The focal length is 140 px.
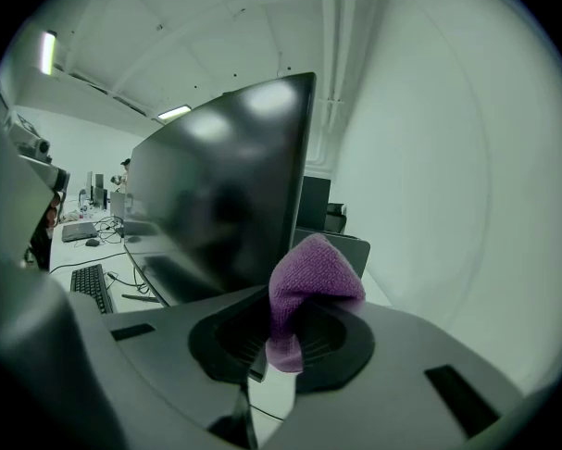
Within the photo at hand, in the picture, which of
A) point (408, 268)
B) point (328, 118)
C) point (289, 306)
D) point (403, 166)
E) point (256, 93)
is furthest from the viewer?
point (328, 118)

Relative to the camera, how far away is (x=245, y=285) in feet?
0.409

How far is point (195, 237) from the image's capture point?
0.143 meters

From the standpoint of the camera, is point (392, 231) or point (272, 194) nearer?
point (272, 194)

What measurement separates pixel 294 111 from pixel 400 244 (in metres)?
0.791

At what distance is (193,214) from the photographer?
0.141 m

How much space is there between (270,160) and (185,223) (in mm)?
125

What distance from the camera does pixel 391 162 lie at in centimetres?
74.6

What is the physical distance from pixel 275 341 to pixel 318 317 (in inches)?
2.08

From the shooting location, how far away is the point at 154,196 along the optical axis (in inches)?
7.06

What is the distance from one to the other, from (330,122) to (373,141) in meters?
1.812

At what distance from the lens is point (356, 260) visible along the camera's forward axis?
1.428 ft

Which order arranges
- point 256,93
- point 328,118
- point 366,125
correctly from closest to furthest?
point 256,93
point 366,125
point 328,118

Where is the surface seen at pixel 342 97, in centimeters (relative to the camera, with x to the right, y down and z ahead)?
(106.7, -220.8, 177.5)

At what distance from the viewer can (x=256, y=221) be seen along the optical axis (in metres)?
0.115

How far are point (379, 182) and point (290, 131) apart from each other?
115.1 centimetres

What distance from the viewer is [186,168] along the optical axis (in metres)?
0.142

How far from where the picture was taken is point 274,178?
0.349 feet

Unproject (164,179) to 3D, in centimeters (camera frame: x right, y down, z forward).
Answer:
(-17.1, -6.5, 16.4)

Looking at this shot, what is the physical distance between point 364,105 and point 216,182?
2184mm

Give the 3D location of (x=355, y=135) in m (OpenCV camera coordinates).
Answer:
(1.133, -1.356, 1.747)

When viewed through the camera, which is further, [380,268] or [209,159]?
[380,268]

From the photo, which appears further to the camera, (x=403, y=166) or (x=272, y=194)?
(x=403, y=166)
